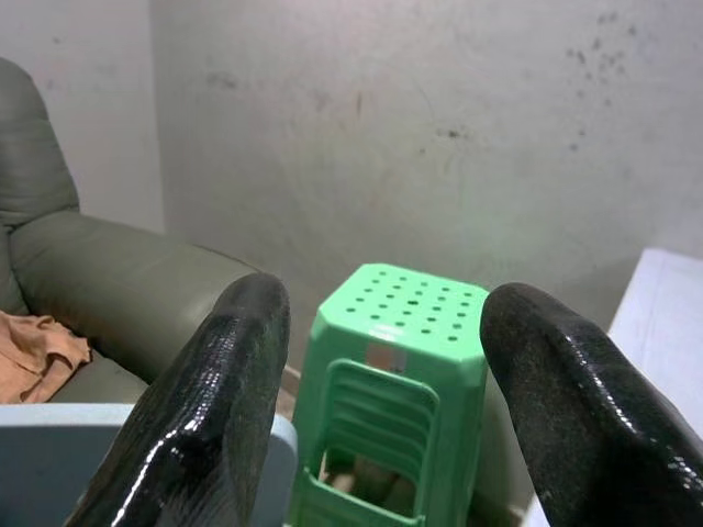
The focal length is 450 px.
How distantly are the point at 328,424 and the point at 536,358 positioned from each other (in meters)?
0.693

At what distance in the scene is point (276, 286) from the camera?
0.323 ft

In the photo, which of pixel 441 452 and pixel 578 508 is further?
pixel 441 452

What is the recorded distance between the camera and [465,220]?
872 mm

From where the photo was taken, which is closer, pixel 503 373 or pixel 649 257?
pixel 503 373

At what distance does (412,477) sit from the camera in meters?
0.688

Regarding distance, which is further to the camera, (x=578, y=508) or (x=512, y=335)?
(x=512, y=335)

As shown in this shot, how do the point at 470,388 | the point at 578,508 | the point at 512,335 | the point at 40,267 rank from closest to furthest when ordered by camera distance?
the point at 578,508
the point at 512,335
the point at 470,388
the point at 40,267

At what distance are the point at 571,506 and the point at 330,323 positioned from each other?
0.614 metres

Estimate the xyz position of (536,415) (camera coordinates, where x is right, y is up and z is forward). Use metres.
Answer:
(0.031, -0.026, 0.076)

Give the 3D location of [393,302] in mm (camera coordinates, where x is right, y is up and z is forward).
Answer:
(64, -66, 736)

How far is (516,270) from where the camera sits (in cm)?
84.2

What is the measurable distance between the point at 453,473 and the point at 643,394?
2.203 feet

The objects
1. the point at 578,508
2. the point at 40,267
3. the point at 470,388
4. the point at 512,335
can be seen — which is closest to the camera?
the point at 578,508

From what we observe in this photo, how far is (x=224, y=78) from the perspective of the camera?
1169 millimetres

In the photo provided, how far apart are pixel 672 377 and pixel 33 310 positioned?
103.8 cm

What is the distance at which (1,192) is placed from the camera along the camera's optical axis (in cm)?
90.0

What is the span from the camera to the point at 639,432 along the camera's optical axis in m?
0.057

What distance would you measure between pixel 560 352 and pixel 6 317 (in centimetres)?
98.3

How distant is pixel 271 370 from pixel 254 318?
1.2 centimetres

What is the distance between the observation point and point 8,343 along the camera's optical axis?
766mm

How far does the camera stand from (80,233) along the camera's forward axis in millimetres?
904

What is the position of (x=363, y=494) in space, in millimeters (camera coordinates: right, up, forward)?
(14, -388, 741)
